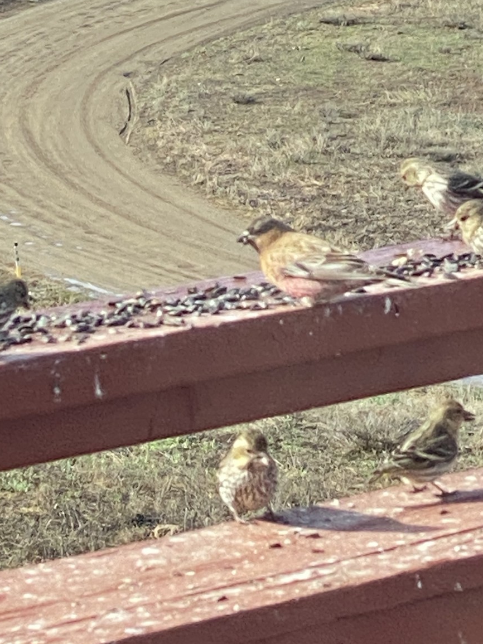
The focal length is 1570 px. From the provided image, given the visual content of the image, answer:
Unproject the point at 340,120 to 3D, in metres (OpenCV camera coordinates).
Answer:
(1.38, -2.81, 21.86)

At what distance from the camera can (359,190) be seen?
18639 millimetres

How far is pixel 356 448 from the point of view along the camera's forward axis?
9889 mm

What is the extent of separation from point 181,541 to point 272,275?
4.28ft

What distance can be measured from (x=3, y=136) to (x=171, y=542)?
61.1 ft

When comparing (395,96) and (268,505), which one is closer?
(268,505)

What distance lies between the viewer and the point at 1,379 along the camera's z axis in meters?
3.32

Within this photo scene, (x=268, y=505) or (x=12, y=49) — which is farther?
(x=12, y=49)

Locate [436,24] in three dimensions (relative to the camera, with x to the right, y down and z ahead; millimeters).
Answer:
(3555, -5421, 28558)

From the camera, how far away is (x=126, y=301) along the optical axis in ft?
13.3

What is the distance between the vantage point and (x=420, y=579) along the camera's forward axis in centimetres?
307

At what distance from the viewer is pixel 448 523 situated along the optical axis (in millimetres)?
3491

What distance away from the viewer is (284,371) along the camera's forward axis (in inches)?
142

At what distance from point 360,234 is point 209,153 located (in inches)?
166

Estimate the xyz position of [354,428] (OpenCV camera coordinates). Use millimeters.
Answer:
(730, 689, 10123)

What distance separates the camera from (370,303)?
12.3 ft

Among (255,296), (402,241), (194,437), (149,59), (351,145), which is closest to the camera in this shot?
(255,296)

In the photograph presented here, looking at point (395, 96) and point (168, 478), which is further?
point (395, 96)

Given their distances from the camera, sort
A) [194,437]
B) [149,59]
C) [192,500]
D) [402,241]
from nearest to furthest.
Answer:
[192,500] < [194,437] < [402,241] < [149,59]

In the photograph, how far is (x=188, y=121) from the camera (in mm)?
21941

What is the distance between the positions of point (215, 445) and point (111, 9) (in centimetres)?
2106

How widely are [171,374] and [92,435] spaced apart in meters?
0.22

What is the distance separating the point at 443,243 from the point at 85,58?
71.7 ft
